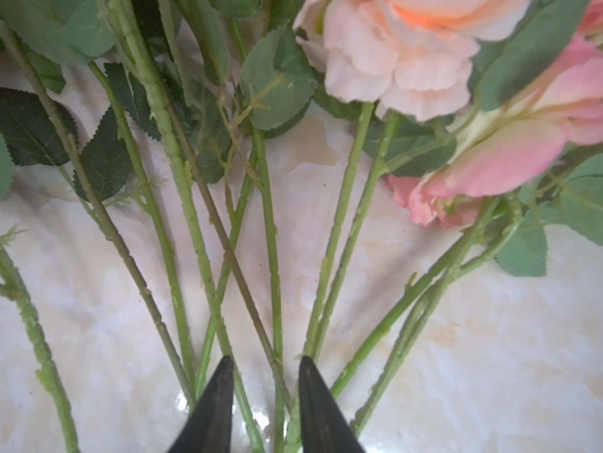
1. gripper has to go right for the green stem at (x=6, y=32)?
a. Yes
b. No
b. No
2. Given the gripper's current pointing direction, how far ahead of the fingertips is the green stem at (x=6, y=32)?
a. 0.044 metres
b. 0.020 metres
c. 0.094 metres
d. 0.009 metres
c. 0.094 metres
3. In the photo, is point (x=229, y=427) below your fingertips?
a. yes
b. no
a. yes
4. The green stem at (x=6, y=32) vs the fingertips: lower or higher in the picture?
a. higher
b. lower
a. higher
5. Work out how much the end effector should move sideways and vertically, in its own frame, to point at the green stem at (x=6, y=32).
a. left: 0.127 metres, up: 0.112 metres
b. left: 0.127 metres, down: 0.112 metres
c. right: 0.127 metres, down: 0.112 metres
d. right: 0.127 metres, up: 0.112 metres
a. left: 0.127 metres, up: 0.112 metres
